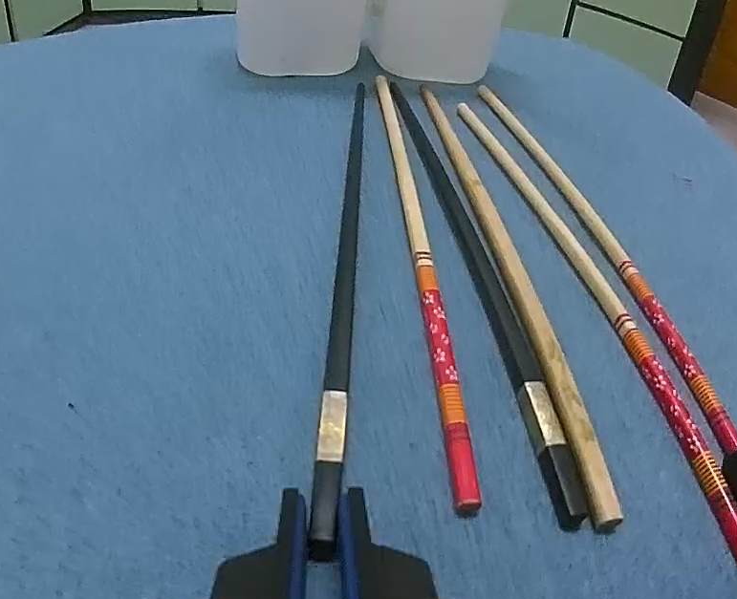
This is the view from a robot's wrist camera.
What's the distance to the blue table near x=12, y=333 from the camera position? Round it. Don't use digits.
Fifteen centimetres.
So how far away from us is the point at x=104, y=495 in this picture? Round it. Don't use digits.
Twelve centimetres.
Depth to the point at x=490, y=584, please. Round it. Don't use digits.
Twelve centimetres.
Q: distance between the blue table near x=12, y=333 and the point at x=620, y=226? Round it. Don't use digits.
Twenty-three centimetres.
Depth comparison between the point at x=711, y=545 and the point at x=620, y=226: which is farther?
The point at x=620, y=226.
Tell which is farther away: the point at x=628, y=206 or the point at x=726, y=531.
The point at x=628, y=206.
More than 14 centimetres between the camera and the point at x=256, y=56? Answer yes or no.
Yes.
